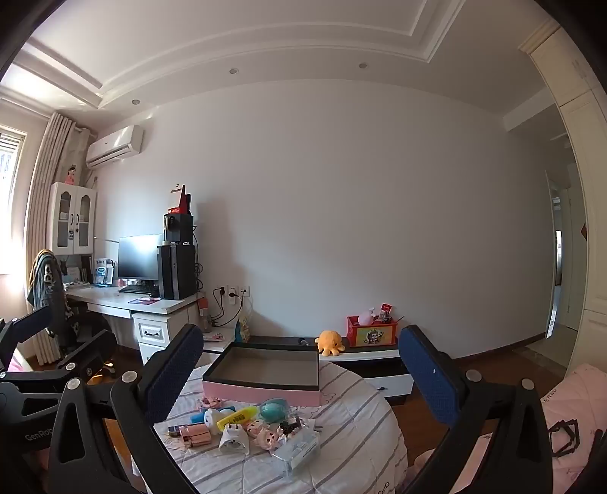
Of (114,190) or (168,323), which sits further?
(114,190)

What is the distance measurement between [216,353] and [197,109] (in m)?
2.086

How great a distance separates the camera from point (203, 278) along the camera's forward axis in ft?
5.687

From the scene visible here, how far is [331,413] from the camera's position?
433mm

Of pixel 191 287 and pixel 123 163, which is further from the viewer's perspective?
pixel 123 163

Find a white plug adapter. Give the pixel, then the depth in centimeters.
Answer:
[234,439], 30.6 centimeters

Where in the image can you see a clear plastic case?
[298,452]

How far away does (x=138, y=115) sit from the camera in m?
1.747

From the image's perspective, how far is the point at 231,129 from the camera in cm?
171.0

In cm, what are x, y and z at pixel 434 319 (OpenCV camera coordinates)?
(112.6, 49.4, 167.0)

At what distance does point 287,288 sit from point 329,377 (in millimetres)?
1135

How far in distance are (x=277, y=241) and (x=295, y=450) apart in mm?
1495

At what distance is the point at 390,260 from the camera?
5.505 feet

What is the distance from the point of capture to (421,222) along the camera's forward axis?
166.2cm

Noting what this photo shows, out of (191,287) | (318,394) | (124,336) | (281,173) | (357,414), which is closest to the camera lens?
(357,414)

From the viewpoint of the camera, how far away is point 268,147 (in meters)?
1.701

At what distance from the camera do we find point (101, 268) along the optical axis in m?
1.740

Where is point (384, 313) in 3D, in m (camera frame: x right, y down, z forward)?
(0.634, 0.392, 1.623)

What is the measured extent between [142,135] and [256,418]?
2.558 metres
